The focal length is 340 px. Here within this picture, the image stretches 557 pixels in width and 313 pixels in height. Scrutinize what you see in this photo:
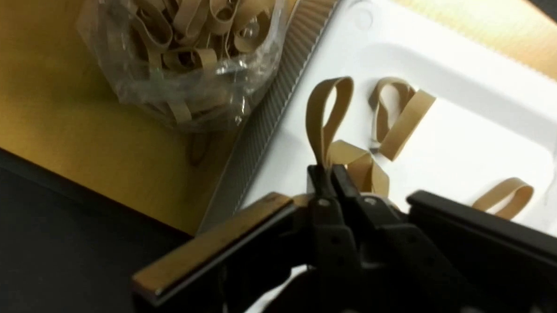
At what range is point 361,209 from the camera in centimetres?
12.4

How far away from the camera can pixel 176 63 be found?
0.26 m

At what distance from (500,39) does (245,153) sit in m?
0.32

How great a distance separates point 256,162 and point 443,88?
0.15 metres

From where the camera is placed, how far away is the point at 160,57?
0.25 m

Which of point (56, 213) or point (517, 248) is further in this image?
point (56, 213)

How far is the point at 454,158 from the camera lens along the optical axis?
0.28 m

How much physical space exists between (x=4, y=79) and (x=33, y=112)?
0.05 metres

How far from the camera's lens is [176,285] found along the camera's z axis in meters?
0.09

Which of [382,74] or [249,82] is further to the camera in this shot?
[249,82]

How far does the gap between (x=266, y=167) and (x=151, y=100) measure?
10.1 centimetres

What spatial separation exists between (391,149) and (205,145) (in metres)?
0.25

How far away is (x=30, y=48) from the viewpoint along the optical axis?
1.242 ft

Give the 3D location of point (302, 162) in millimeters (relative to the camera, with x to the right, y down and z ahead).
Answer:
(19, 5, 270)

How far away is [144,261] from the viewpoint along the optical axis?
451mm

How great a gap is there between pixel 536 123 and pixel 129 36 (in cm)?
31.3

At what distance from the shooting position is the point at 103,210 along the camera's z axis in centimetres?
46.2

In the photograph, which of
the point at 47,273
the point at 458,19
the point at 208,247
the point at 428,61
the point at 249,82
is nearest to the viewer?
the point at 208,247

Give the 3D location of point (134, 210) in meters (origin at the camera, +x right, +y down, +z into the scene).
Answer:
(-0.198, 0.074, 0.468)

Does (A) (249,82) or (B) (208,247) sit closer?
(B) (208,247)

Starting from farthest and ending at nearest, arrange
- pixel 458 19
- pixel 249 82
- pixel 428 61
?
1. pixel 458 19
2. pixel 249 82
3. pixel 428 61

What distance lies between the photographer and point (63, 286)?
1.388 feet

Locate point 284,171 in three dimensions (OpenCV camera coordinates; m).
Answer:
(0.004, 0.012, 0.271)
